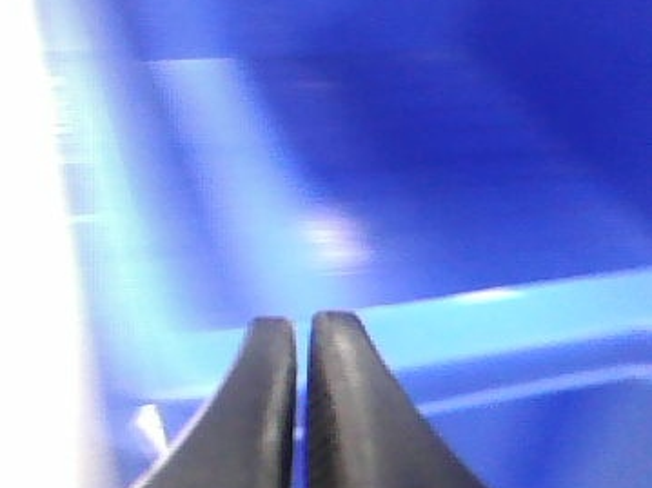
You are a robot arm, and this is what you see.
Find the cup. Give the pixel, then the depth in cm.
I can't see the cup here.
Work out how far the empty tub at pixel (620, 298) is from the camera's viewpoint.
The empty tub at pixel (620, 298) sits 19.4cm from the camera.
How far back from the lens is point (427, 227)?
Looking through the camera, point (427, 227) is about 51.2cm away.
